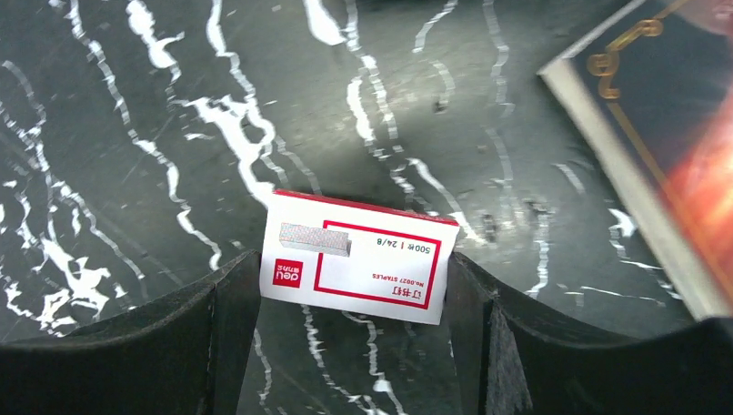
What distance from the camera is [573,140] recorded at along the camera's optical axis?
16.7 centimetres

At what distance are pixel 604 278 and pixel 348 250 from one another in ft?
0.394

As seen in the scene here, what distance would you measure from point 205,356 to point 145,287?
0.115m

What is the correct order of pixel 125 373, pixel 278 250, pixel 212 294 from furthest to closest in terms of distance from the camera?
pixel 278 250 → pixel 212 294 → pixel 125 373

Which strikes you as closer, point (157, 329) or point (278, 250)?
point (157, 329)

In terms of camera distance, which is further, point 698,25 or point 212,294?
point 698,25

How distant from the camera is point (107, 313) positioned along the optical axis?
18.6 centimetres

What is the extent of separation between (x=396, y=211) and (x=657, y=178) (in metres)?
0.105

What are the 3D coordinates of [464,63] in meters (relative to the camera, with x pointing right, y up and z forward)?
(0.041, 0.060, 0.164)

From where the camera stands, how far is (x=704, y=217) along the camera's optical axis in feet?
0.504

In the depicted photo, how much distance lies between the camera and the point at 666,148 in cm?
15.2

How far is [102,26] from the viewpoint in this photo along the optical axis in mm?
166

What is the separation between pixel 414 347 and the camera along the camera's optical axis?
0.602 feet

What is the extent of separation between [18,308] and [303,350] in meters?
0.136

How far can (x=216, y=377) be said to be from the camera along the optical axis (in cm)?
9.5

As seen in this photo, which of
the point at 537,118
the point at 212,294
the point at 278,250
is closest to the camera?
the point at 212,294

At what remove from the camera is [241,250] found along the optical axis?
17.9cm

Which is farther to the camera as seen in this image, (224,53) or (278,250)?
(224,53)

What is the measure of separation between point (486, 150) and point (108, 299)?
0.186m

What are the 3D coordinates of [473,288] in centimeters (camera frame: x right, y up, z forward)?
(2.9, -2.1, 10.4)

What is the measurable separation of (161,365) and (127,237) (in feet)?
0.431

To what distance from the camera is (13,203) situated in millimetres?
179

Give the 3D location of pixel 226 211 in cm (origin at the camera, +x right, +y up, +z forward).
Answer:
(-6.2, -0.2, 17.7)
